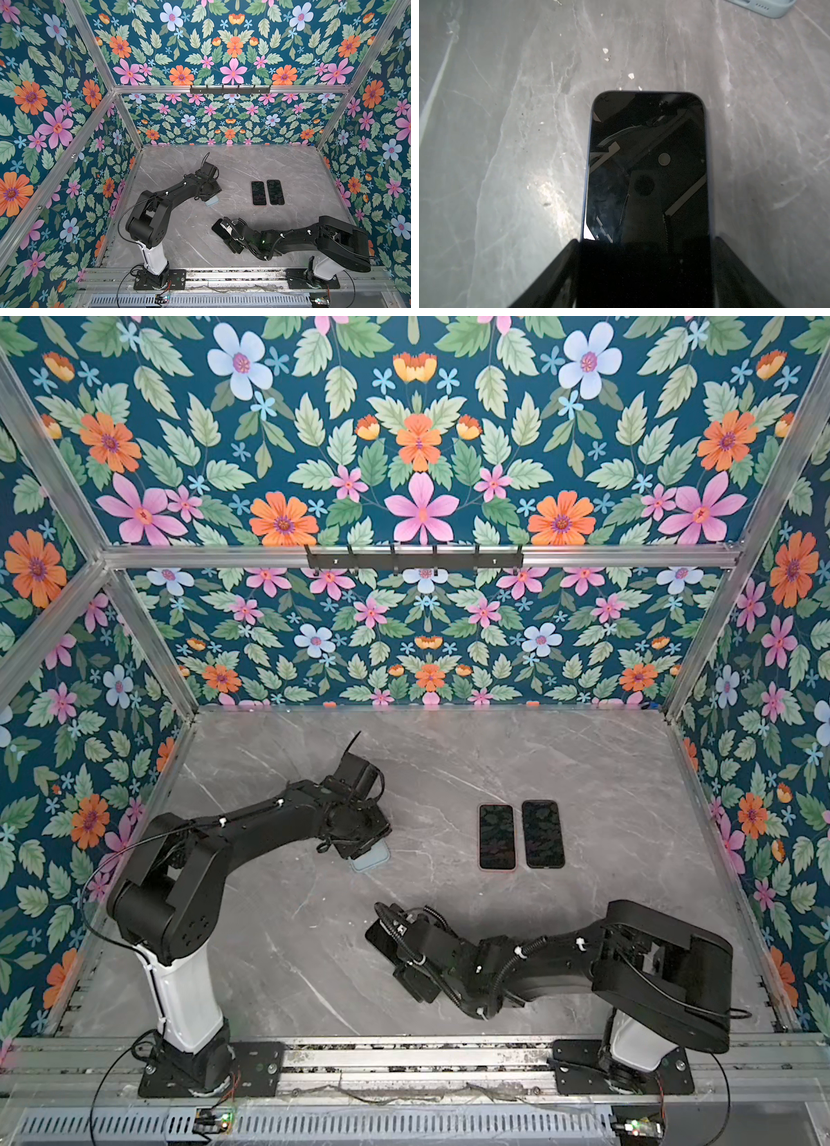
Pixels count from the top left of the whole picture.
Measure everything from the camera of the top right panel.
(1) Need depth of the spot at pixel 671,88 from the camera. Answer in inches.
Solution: 4.6
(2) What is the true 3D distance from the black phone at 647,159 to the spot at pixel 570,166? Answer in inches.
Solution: 1.9
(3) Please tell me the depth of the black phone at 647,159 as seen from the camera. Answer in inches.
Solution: 4.1
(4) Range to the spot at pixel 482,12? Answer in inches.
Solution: 5.5
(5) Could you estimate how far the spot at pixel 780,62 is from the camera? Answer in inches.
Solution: 4.5
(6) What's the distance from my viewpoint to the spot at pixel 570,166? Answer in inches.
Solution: 4.4
